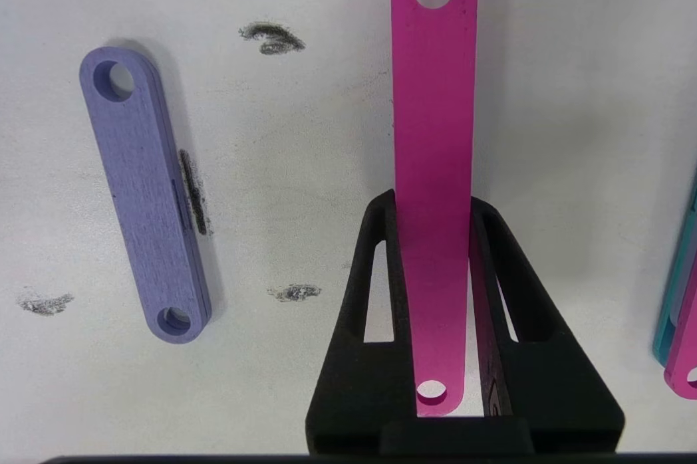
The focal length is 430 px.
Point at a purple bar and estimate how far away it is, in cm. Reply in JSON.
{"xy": [146, 194], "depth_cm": 12.1}
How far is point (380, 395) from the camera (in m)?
0.070
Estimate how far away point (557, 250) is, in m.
0.135
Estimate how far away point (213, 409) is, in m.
0.154
